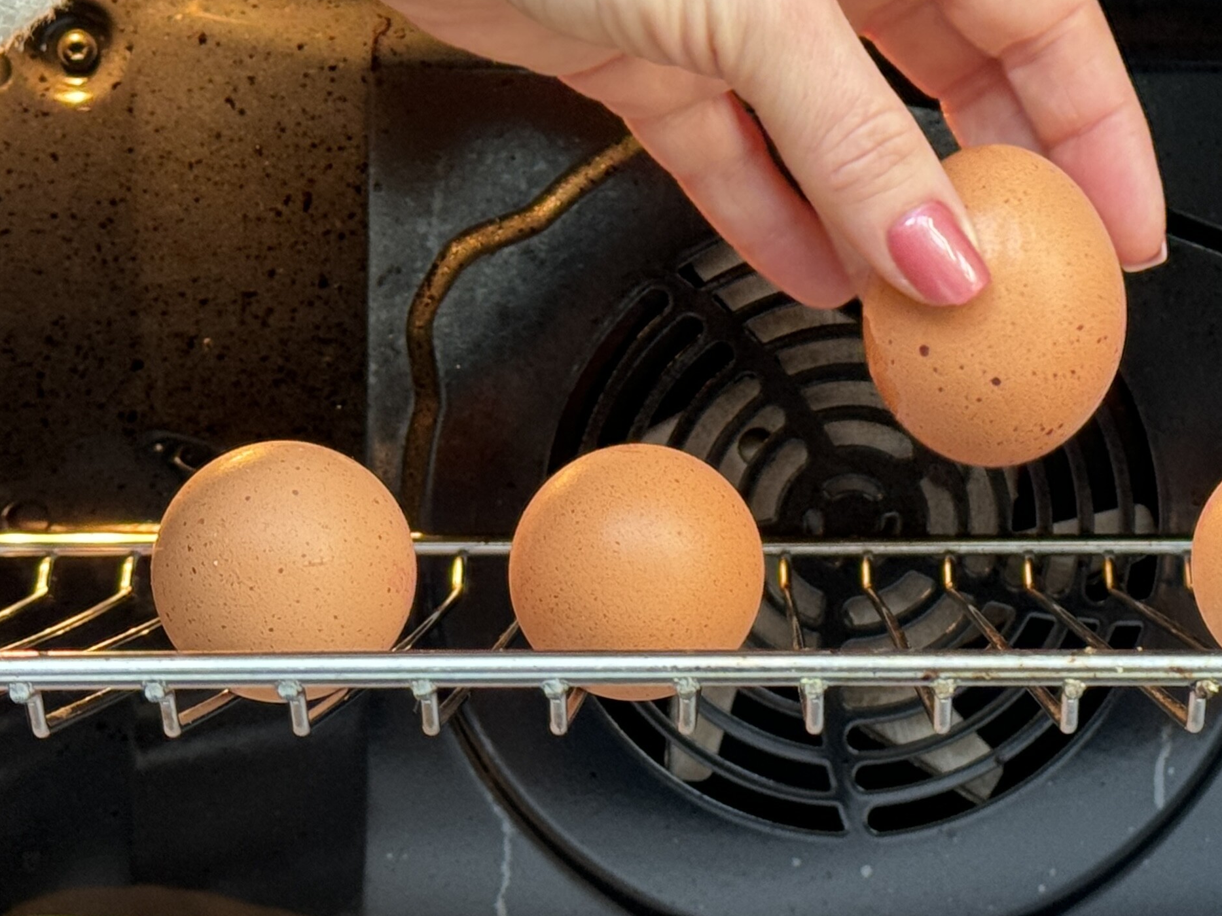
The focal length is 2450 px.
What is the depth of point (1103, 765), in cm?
52.3
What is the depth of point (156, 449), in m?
0.506
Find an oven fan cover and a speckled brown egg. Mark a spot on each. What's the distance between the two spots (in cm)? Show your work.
Oven fan cover: at (874, 746), depth ≈ 53.1 cm
Speckled brown egg: at (1012, 323), depth ≈ 40.9 cm
Offset across the image ≈ 9.6 cm
Depth offset = 53.1 - 40.9 = 12.2 cm
Total distance = sqrt(offset across the image^2 + depth offset^2) = sqrt(9.6^2 + 12.2^2) = 15.5 cm
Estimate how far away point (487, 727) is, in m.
0.513
